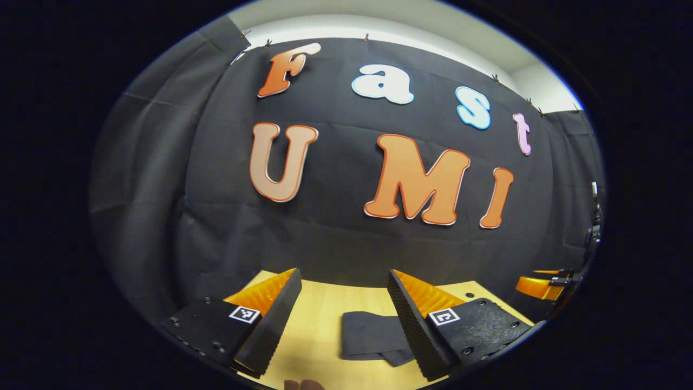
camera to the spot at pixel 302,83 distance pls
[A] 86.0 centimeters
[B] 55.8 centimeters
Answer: [B] 55.8 centimeters
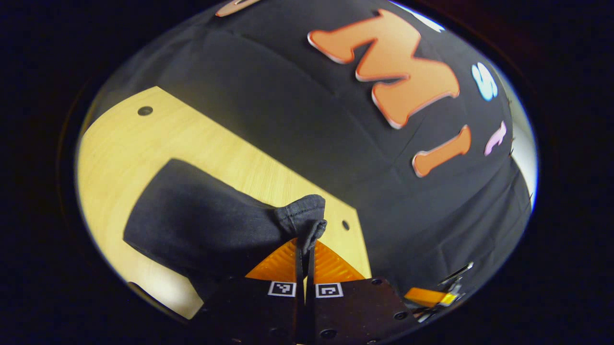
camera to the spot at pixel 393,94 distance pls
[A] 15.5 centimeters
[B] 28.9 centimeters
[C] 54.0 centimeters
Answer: [B] 28.9 centimeters
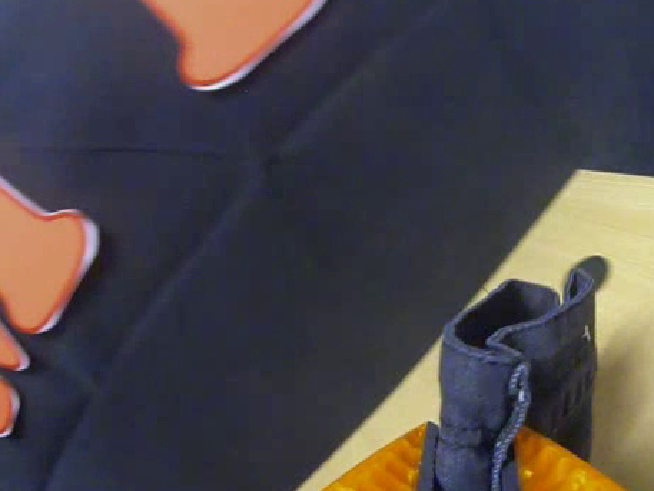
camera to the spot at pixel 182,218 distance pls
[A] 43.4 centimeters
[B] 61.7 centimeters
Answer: [A] 43.4 centimeters
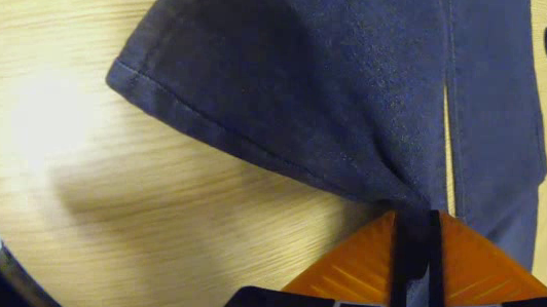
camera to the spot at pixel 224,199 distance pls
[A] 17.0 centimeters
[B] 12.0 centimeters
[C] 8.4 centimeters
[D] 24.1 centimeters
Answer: [A] 17.0 centimeters
